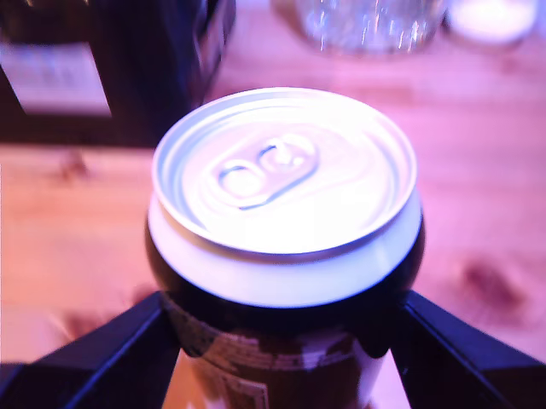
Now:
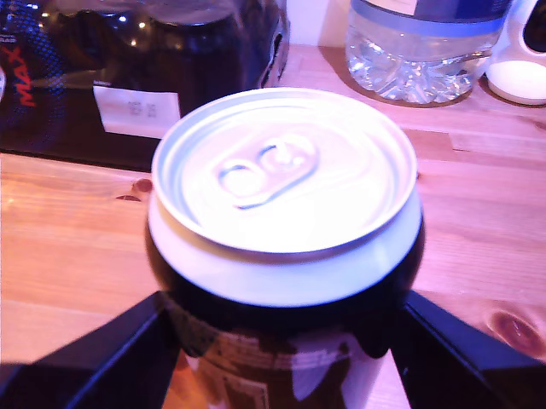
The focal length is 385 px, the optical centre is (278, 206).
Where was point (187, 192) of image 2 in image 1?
moved
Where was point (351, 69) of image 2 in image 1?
[305, 20]
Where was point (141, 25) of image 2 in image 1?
out of view
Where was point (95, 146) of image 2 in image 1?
[16, 126]
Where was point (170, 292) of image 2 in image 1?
on the gripper
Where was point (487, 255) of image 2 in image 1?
[454, 204]
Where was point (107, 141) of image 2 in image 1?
[27, 119]
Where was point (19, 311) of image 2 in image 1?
out of view
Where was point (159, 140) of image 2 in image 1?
[84, 111]
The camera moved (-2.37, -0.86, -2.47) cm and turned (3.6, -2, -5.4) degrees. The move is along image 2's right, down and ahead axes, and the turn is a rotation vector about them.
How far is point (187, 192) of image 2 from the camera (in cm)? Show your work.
Same point in image 1: it moved, so can't triangulate
Depth ≈ 8.5 cm
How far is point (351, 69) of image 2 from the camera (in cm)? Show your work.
Same point in image 1: (305, 20)
Lens distortion: small
Corrected for the turn = (305, 20) rotated by (-3.6, 2, 5.4) degrees = (333, 52)
Disparity in x = 333 - 351 = -18 px
Pixels from centre = 333 - 278 = 55 px
Depth = (focal length * move right - pixels from centre * move ahead) / disparity = (385 * (-2.37) - 55 * (-2.47)) / (-18) = (-912.45 - (-135.85)) / (-18) = -776.6 / (-18) = 43.1 cm
